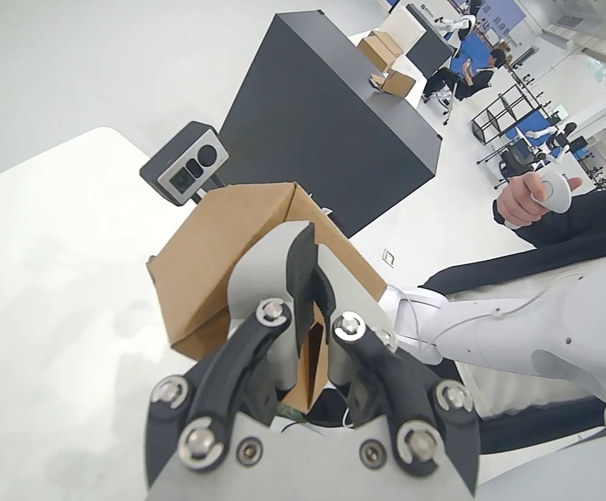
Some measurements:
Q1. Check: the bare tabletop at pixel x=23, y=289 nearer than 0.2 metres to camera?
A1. No

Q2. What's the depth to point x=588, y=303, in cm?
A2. 23.9 centimetres

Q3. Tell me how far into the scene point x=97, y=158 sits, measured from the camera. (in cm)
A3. 60.5 centimetres

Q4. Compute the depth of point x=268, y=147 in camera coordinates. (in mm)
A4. 1209 millimetres

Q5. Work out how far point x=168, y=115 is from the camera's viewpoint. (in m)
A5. 1.666 metres

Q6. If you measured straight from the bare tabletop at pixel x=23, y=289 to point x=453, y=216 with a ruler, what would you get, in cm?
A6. 354.7 centimetres

